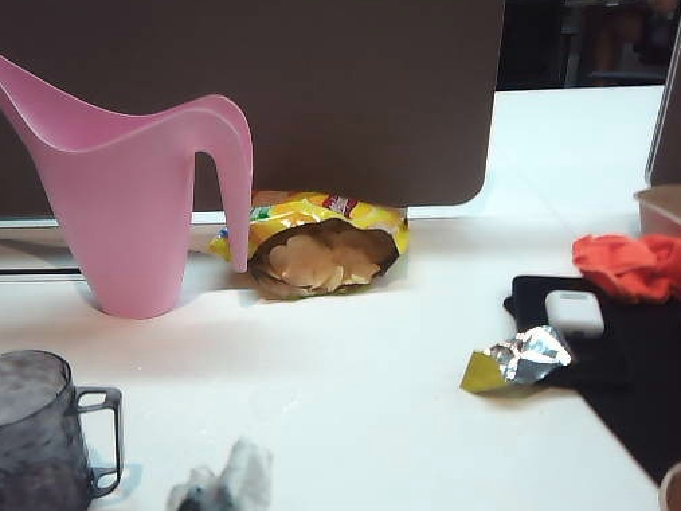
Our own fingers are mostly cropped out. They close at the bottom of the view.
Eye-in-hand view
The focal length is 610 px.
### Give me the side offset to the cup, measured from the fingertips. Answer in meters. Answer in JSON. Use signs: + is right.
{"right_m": -0.13}

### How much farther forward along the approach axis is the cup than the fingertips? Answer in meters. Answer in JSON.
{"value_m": 0.18}

